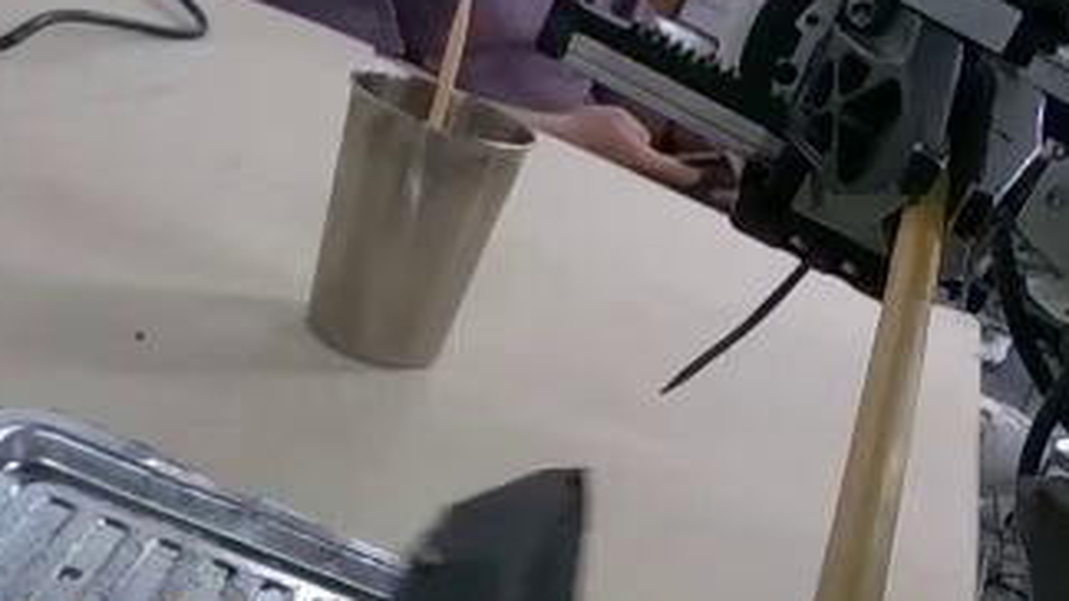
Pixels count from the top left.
The estimated width of the cup is 0.05 m.
Checking the tray against the cup, the one with less depth is the tray.
Taking its longest dimension, the cup measures about 0.08 m.
